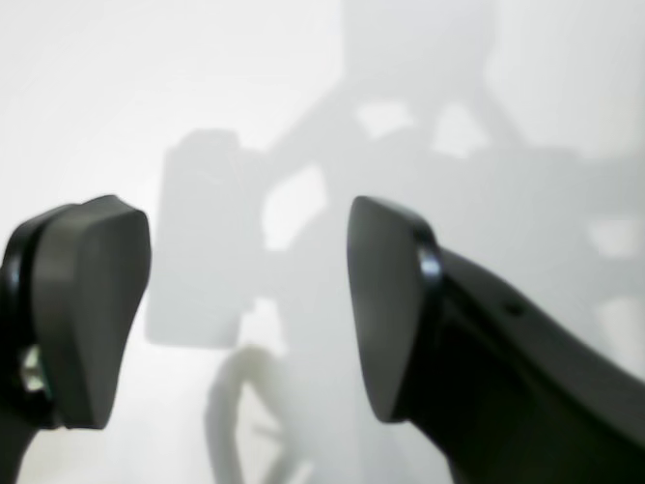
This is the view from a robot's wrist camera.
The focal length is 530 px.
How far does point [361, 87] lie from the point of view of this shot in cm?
16.2
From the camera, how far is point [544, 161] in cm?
17.6
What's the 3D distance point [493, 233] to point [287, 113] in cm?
7.5
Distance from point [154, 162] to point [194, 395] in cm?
7.7
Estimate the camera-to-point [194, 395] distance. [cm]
16.9
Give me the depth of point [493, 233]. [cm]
17.7
